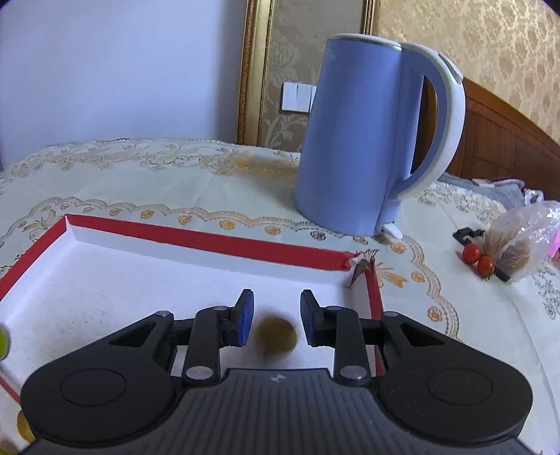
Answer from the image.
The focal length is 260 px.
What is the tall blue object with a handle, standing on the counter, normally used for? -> Holding and pouring liquids
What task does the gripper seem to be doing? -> Reaching for a small round item
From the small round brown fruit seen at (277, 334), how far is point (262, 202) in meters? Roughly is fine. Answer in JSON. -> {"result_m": 0.20}
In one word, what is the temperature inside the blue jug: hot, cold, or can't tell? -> Unknown
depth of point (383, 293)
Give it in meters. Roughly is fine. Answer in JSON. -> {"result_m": 0.23}
